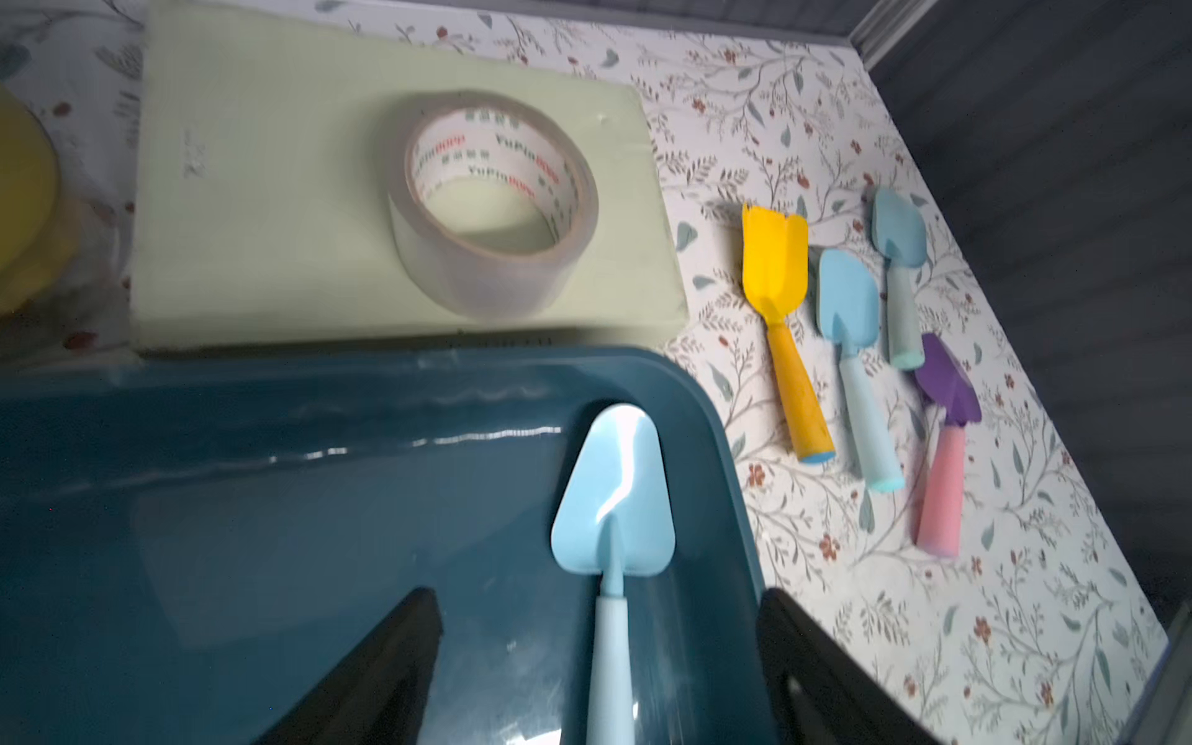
Give three numbers, x, y, z, in centimeters: the position of the handle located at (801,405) relative to the camera, with axes x right, y up, z backward.
=> 15.0, -2.3, -30.5
From the gripper camera's point of view, where exactly is the shovel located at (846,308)? Please answer with x, y, z in centimeters using the axes x right, y up, z backward.
=> 22.3, 5.2, -37.1
Give the position of the tape roll in the camera frame (x right, y up, z backward), in centimeters.
=> -6.4, 11.4, -21.4
